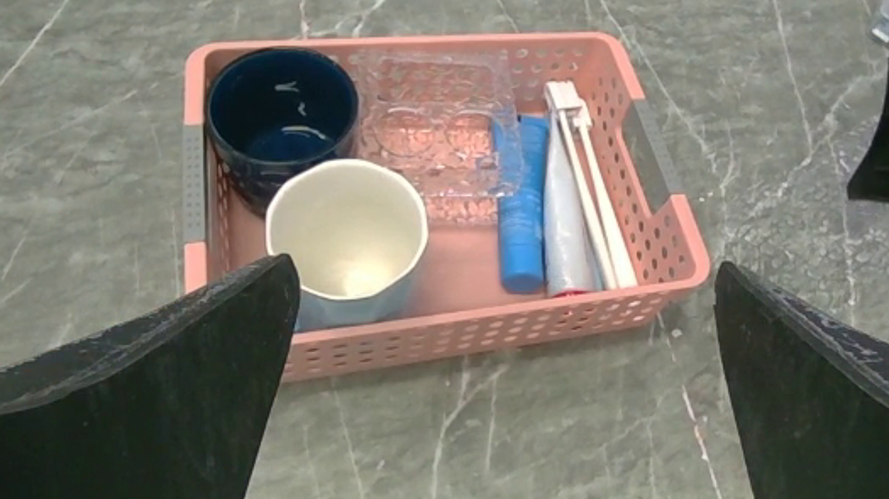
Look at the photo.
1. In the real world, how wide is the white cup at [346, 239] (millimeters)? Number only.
80
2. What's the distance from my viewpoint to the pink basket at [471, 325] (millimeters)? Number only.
412
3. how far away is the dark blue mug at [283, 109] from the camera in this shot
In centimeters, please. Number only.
48.3
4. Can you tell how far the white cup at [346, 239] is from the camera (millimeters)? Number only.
403
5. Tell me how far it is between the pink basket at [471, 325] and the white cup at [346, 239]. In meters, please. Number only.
0.085
